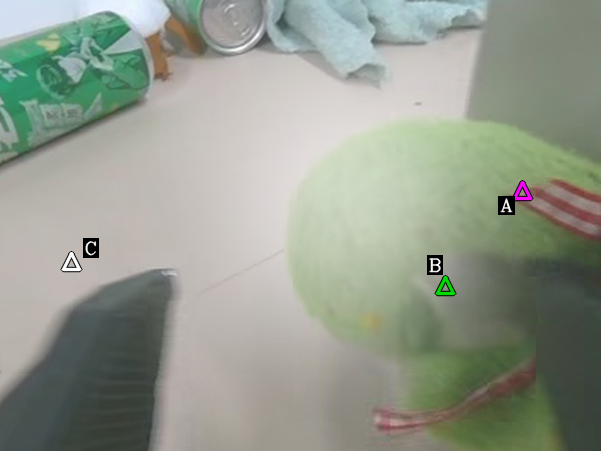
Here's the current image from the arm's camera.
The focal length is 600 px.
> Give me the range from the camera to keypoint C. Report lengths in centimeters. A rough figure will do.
about 25 centimetres
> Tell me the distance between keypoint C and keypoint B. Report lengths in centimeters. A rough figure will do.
about 19 centimetres
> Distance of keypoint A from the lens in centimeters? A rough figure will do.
about 9 centimetres
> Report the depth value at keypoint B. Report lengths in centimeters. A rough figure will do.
about 11 centimetres
